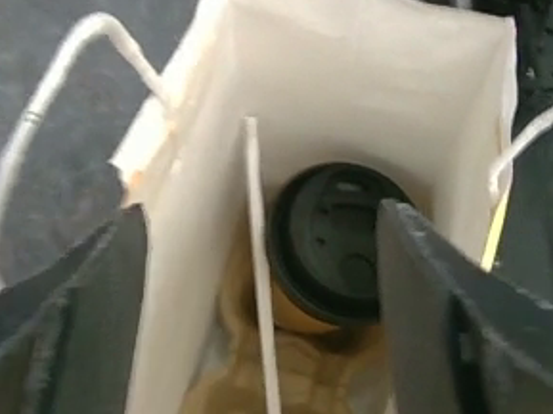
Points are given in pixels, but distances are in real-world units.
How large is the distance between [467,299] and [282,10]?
0.215m

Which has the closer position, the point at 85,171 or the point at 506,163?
the point at 506,163

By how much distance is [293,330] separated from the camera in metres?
0.451

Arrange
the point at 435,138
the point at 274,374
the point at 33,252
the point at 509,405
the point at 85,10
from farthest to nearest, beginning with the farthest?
the point at 85,10, the point at 33,252, the point at 274,374, the point at 435,138, the point at 509,405

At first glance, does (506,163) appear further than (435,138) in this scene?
No

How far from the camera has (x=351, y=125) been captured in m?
0.363

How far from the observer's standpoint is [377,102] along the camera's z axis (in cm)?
33.8

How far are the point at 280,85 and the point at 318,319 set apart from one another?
12.3cm

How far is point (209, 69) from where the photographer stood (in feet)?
0.959

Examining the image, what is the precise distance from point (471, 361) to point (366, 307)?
0.991ft

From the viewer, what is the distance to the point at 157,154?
265mm

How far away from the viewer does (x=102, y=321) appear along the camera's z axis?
0.342 ft

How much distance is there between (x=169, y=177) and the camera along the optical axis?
11.48 inches

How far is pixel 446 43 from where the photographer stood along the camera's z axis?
28.5 cm

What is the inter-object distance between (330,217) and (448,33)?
0.136 metres

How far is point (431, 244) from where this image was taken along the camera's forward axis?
0.118 m

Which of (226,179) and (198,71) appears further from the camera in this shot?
(226,179)

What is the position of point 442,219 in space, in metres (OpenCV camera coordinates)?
(0.075, 0.005, 0.342)

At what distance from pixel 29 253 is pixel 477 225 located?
35.4 cm

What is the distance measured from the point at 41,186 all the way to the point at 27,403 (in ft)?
1.600

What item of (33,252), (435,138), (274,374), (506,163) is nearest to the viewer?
(506,163)

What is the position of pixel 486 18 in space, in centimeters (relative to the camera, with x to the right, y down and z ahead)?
(7.7, -6.9, 26.9)

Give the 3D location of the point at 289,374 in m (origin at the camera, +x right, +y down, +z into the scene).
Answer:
(0.008, 0.096, 0.449)
